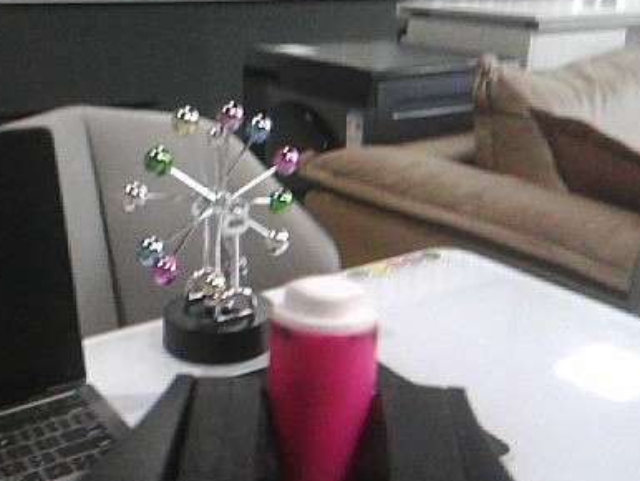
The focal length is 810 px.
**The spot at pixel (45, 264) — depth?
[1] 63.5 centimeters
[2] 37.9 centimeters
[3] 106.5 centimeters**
1

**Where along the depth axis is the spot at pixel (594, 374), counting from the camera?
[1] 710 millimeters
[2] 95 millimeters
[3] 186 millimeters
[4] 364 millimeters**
1

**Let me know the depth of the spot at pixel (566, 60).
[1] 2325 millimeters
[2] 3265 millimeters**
1

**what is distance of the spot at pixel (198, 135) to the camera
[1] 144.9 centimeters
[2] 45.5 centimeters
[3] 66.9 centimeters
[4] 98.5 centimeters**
4

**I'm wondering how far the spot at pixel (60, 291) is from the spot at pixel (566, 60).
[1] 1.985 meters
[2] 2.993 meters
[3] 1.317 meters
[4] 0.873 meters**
1

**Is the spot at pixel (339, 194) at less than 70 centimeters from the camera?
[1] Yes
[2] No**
2

